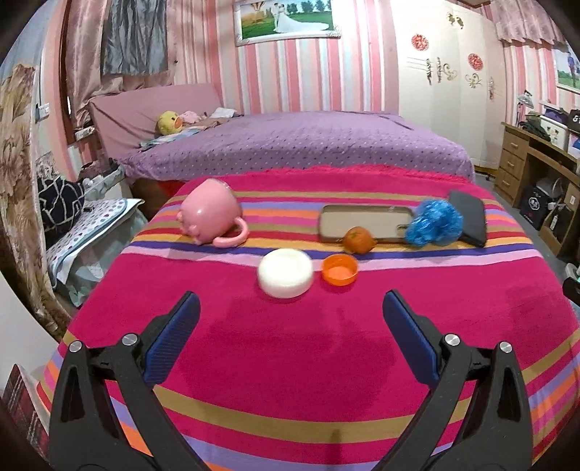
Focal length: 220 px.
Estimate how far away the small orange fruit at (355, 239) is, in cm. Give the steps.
Physical size ≈ 3.6 cm
Edge pixels: (347, 231), (368, 252)
Size in pixels = √((368 - 347)² + (252 - 231)²) = 30 px
Depth = focal length · physical size / size in pixels = 220 · 3.6 / 30 = 26.4 cm
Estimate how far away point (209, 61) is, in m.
2.254
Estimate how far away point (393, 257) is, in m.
0.252
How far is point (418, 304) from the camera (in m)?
0.190
